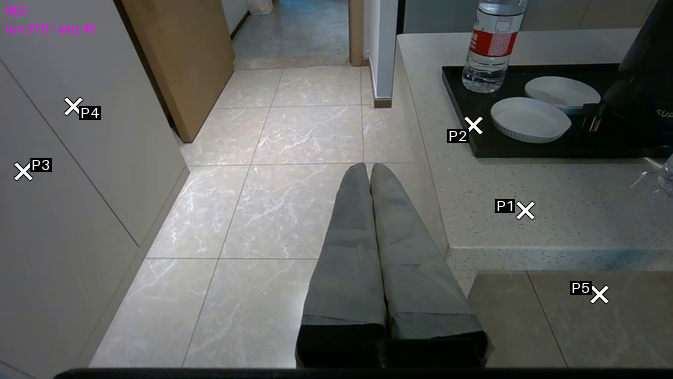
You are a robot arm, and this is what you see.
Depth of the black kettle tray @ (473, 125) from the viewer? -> around 499 mm
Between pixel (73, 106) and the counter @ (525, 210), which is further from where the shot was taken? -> pixel (73, 106)
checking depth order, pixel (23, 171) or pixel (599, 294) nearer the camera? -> pixel (23, 171)
